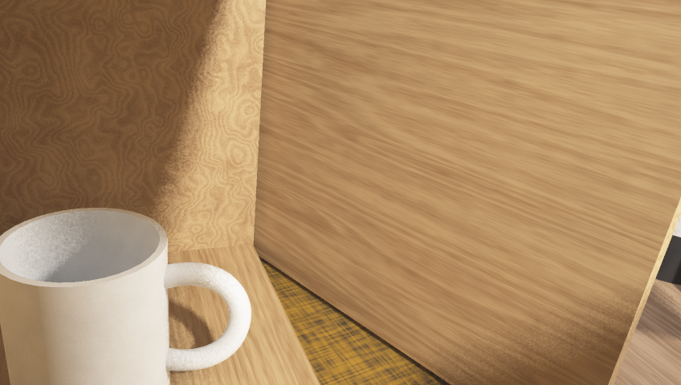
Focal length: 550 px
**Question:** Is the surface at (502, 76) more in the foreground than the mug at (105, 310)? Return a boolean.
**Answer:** False

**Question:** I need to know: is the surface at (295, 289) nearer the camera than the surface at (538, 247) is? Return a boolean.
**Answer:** False

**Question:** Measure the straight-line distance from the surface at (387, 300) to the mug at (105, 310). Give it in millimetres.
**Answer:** 163 millimetres

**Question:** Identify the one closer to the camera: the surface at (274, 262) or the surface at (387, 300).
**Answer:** The surface at (387, 300)

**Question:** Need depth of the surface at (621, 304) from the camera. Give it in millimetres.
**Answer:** 226 millimetres

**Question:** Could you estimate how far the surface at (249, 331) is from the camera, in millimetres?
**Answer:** 308 millimetres

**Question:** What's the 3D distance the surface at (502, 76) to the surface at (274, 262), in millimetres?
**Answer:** 216 millimetres

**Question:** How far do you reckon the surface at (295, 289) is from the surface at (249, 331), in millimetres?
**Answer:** 72 millimetres

